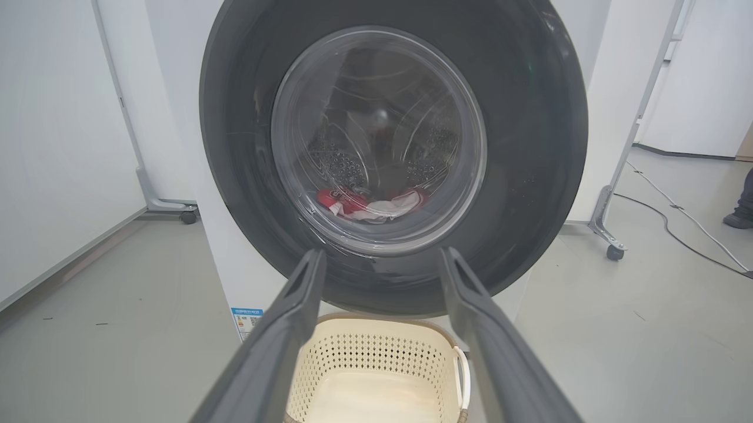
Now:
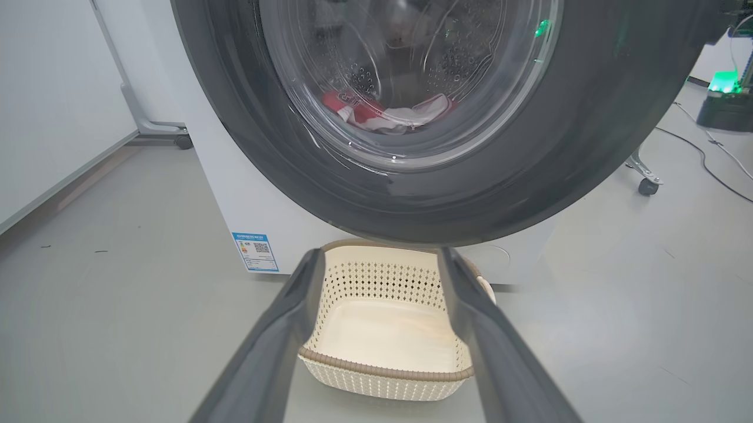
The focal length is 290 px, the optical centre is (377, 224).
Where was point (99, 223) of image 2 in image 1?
[102, 296]
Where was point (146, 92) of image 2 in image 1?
[158, 173]
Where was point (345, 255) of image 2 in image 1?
[334, 328]
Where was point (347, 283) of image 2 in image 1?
[336, 354]
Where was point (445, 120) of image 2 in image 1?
[417, 212]
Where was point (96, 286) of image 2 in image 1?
[95, 359]
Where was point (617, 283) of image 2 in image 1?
[594, 347]
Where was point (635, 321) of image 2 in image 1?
[614, 385]
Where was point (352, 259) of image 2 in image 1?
[340, 331]
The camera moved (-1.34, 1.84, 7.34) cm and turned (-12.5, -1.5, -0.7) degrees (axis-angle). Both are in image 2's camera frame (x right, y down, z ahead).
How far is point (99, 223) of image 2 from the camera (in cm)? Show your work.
Match in image 1: (102, 296)
Lens distortion: too large to triangulate
Estimated depth ≈ 60.6 cm
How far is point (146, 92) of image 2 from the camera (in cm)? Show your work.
Match in image 1: (158, 173)
Lens distortion: too large to triangulate
Estimated depth ≈ 90.3 cm
